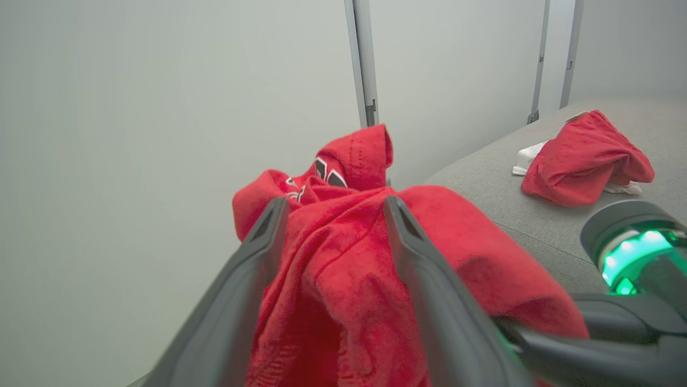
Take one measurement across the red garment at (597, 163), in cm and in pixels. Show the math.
Real size ≈ 15.1 cm
Edges: (558, 204), (624, 136)
Size in pixels = √((624 - 558)² + (204 - 136)²) = 95 px
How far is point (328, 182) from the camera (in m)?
0.129
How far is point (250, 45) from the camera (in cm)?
53.4
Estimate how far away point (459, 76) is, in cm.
95.6
